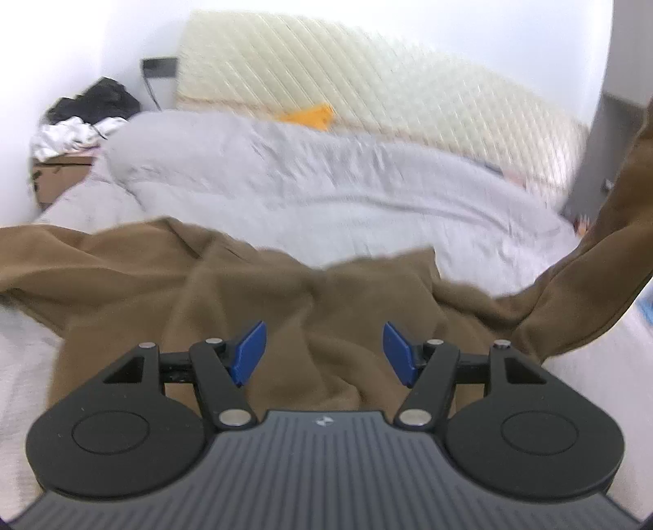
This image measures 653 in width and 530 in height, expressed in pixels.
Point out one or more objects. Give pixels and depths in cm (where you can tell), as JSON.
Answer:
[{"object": "cardboard box", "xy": [53, 179]}, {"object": "brown garment", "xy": [204, 294], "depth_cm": 31.2}, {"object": "pale quilted headboard", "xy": [367, 98], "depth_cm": 100.4}, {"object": "bed", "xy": [25, 367]}]

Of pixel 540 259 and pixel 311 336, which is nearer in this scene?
pixel 311 336

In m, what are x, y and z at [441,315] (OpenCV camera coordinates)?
(0.148, 0.074, 0.374)

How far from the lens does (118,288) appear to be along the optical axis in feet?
1.058

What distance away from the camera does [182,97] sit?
97.2cm

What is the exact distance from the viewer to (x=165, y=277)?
0.376 m

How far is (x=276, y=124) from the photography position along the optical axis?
851 millimetres

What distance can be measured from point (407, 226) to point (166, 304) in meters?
0.532

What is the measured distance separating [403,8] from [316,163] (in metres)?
0.794

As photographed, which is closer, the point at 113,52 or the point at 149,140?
the point at 149,140

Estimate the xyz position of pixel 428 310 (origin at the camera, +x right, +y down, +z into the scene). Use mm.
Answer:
(128, 67, 375)

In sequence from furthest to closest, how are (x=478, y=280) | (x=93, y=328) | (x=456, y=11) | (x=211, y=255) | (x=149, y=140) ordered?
(x=456, y=11), (x=149, y=140), (x=478, y=280), (x=211, y=255), (x=93, y=328)

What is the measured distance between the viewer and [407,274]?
40.2 cm

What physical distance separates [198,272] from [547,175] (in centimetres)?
148.0

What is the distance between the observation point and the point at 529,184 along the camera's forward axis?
1.153 m

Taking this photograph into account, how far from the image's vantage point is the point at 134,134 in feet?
2.284

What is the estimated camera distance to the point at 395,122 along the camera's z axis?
1046 mm

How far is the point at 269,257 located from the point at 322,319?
12.6 centimetres
